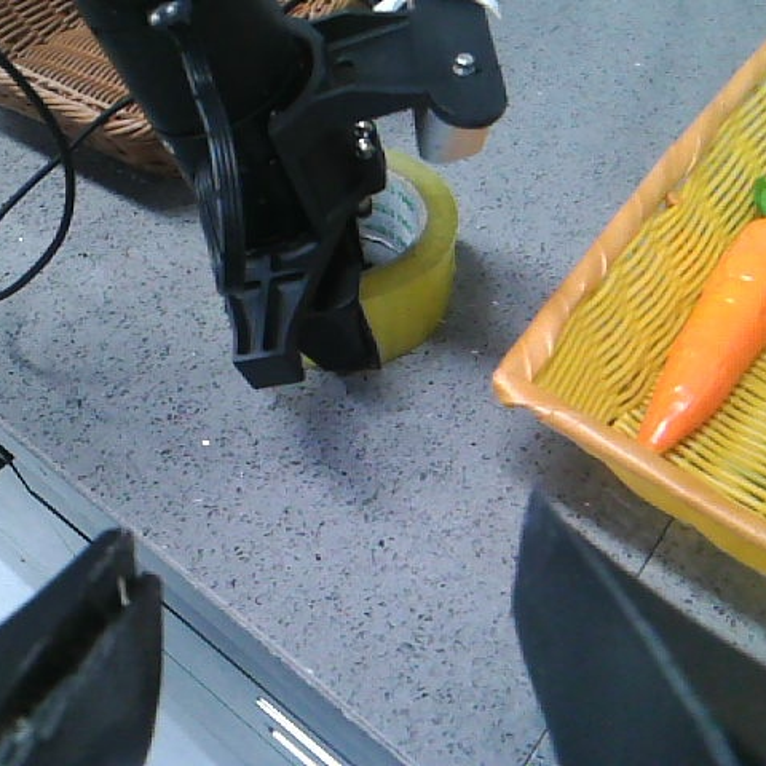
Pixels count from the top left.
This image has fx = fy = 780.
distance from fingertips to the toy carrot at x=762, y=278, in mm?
298 millimetres
